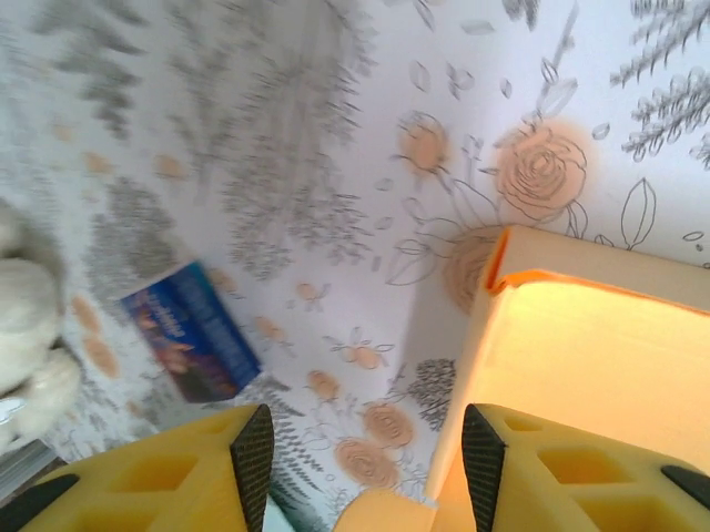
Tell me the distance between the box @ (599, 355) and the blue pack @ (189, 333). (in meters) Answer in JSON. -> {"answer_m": 0.184}
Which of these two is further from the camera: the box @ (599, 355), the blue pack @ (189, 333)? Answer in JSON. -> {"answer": "blue pack"}
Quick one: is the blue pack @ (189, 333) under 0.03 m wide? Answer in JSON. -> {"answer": false}
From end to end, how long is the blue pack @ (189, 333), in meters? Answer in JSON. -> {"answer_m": 0.072}
